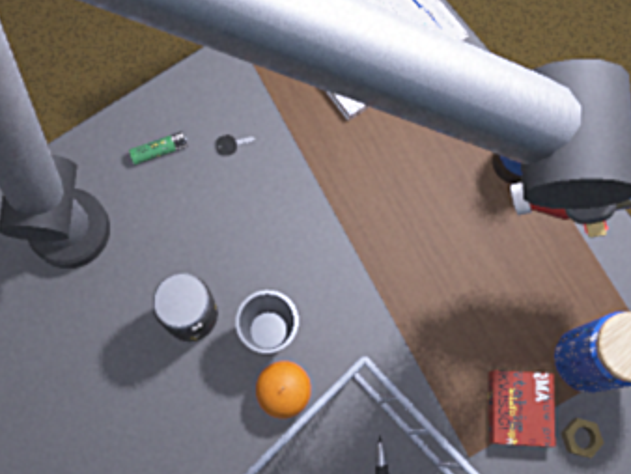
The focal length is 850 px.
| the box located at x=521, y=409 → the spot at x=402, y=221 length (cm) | 26.1 |
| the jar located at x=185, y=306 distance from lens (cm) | 92.4 |
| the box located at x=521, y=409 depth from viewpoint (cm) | 99.7 |
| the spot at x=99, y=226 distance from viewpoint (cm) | 102.2 |
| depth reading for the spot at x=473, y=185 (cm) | 108.5 |
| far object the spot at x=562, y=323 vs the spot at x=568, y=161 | spot at x=562, y=323 |
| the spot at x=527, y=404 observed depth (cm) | 99.9 |
